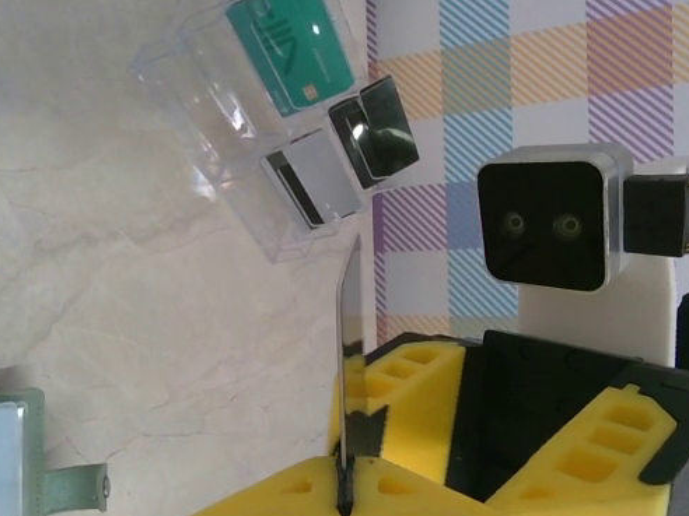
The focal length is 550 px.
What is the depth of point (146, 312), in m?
0.338
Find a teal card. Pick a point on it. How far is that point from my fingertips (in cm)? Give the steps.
Where the fingertips would meet: at (346, 489), depth ≈ 9.3 cm
Teal card: at (291, 42), depth ≈ 35.8 cm
Ahead = object depth - fingertip depth = 35.8 - 9.3 = 26.5 cm
Right of the fingertips ≈ -3.4 cm
Down from the fingertips ≈ -19.2 cm
Distance = √(ahead² + right² + down²) = √(26.5² + (-3.4)² + (-19.2)²) = 32.9 cm
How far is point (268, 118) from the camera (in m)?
0.402
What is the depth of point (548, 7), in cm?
66.1
